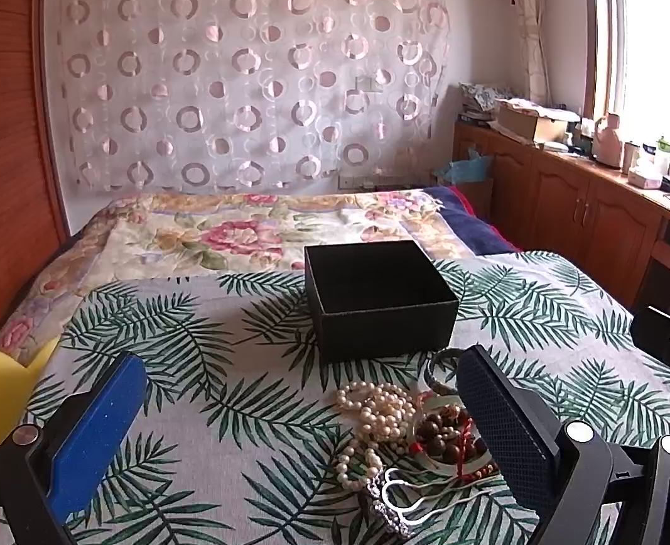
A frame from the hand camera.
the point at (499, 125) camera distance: 1.87 metres
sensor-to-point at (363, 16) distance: 1.80 metres
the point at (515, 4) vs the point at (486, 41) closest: the point at (515, 4)
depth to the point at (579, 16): 1.43 metres
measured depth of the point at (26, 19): 0.70 metres
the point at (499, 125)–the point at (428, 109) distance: 0.47 metres
